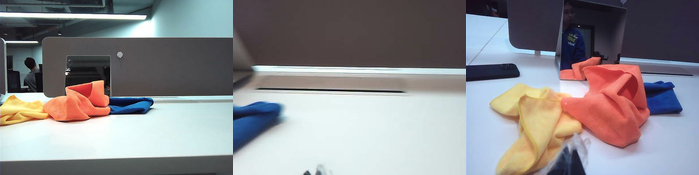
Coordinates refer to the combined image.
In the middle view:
<question>Tell which is farther away: the spot at (431,142) or the spot at (457,106).</question>
<answer>the spot at (457,106)</answer>
<question>what is distance between the spot at (310,82) and the spot at (458,44)
(Unit: centimeters)</question>
<answer>41.4cm</answer>
<question>Find the distance between the spot at (431,142) and the spot at (457,106). (Unit: centimeters)</question>
<answer>16.6cm</answer>
